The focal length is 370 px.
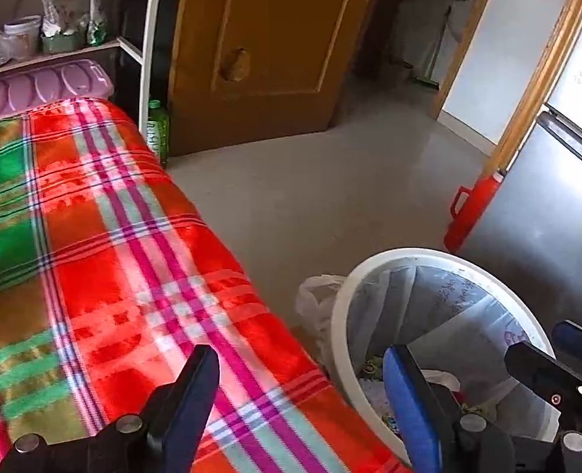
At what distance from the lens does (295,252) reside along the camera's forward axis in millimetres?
1037

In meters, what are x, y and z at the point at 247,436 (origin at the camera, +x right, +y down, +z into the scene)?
(-0.021, 0.091, 0.149)

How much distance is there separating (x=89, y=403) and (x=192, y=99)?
3.752 feet

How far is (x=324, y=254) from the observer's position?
1.063 m

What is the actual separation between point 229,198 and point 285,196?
7.51 inches

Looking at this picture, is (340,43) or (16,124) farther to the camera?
(340,43)

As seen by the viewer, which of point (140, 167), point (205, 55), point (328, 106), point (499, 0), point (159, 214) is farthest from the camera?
point (499, 0)

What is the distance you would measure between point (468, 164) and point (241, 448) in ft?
7.015

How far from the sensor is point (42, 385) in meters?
0.137

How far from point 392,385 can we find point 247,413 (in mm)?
84

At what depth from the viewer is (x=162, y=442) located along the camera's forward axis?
0.222 feet

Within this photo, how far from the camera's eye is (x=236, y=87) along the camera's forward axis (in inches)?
47.20

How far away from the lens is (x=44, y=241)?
0.201m

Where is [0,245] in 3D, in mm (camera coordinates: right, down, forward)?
(-197, 2, 189)

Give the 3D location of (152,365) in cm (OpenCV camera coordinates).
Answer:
(-6.9, 6.3, 16.3)

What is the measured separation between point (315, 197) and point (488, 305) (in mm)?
937

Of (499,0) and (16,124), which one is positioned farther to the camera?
(499,0)

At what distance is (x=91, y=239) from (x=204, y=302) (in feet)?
0.292

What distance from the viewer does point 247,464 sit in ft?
0.456

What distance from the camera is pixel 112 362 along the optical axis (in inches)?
6.21

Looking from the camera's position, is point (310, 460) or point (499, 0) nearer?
point (310, 460)

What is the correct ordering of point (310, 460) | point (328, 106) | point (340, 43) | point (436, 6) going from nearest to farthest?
1. point (310, 460)
2. point (340, 43)
3. point (328, 106)
4. point (436, 6)

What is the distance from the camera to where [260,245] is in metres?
1.027
